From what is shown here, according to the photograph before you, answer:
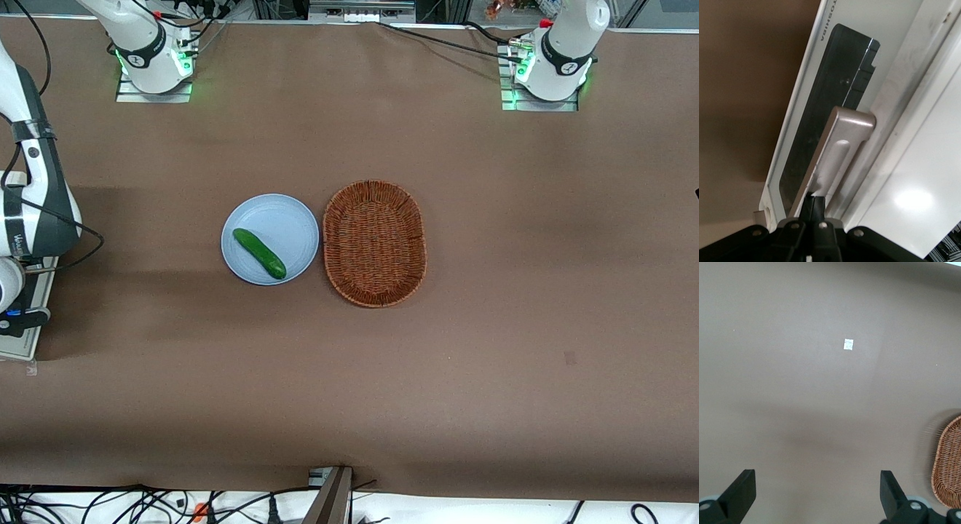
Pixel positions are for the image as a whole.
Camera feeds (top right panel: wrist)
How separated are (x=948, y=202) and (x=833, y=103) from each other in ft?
0.515

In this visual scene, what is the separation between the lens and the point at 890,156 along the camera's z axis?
0.435ft

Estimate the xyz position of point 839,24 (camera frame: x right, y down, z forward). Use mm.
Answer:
(9, -99, 200)

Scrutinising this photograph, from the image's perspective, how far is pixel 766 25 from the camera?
9.77 inches

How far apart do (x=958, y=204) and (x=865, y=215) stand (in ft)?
0.453

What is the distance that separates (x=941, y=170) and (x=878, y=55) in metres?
0.102

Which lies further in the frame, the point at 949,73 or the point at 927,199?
the point at 927,199

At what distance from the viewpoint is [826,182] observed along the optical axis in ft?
0.494

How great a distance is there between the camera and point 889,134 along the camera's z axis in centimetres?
13.1

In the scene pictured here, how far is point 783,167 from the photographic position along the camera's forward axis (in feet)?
0.967

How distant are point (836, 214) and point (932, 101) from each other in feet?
0.348

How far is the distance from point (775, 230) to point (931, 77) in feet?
0.359

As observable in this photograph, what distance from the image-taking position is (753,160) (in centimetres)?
35.2

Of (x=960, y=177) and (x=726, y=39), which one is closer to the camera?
(x=960, y=177)

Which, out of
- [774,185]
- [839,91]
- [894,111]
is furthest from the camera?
[774,185]

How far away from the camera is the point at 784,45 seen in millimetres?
269

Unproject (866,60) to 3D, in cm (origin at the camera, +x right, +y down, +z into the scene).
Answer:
(2.8, -5.4, 16.3)

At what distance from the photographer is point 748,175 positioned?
1.199ft

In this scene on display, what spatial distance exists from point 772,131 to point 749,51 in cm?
12.4

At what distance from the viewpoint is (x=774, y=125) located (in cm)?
33.1

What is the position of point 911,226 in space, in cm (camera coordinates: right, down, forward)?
(8.3, 9.6, 21.7)

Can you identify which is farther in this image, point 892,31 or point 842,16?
point 842,16

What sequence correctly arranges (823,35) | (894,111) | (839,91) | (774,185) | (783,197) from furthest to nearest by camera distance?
(774,185)
(783,197)
(823,35)
(839,91)
(894,111)
